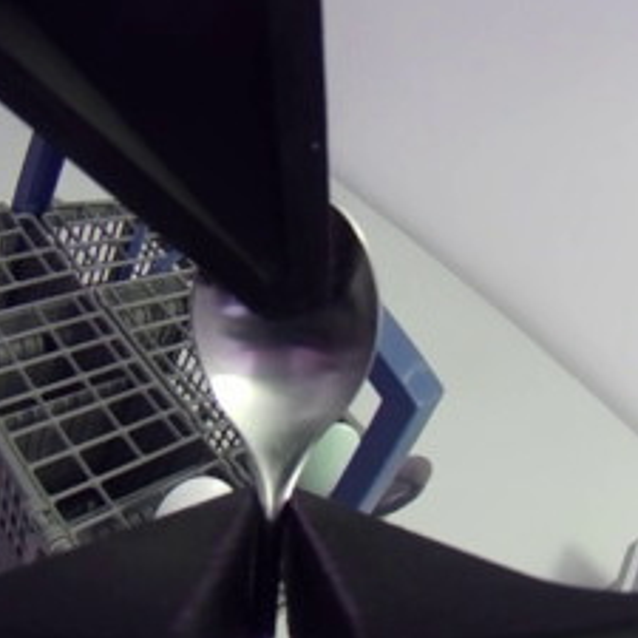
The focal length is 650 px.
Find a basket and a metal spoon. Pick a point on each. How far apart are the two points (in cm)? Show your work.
Basket: at (66, 421), depth ≈ 22.6 cm
Metal spoon: at (287, 364), depth ≈ 9.5 cm
Gap across the image ≈ 8.4 cm
Depth gap = 22.6 − 9.5 = 13.1 cm
Distance = √(gap across the image² + depth gap²) = √(8.4² + 13.1²) = 15.6 cm
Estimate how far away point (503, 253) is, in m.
0.705
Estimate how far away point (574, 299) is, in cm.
66.8
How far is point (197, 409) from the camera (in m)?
0.257
